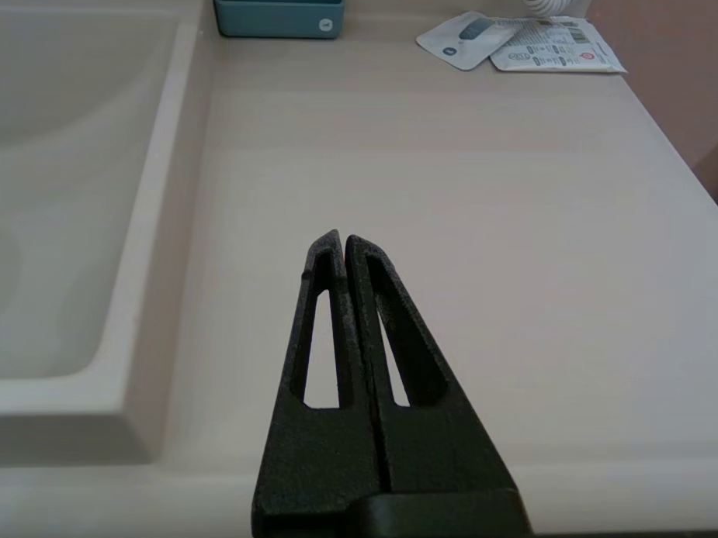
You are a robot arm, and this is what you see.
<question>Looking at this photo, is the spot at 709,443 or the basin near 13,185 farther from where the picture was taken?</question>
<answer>The basin near 13,185 lies farther out.</answer>
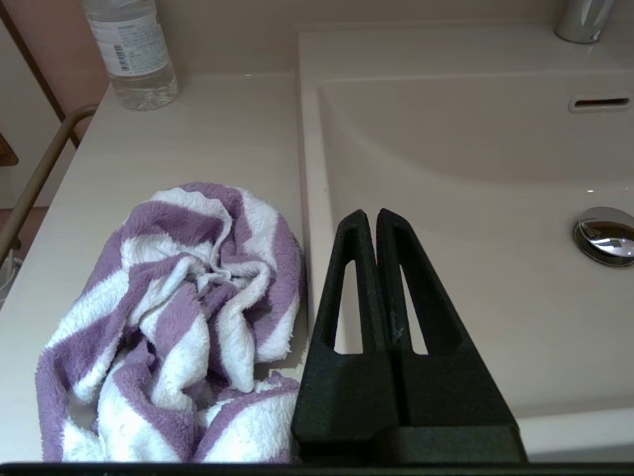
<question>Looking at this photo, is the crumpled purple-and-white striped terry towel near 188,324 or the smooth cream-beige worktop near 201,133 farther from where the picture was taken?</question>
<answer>The smooth cream-beige worktop lies farther out.</answer>
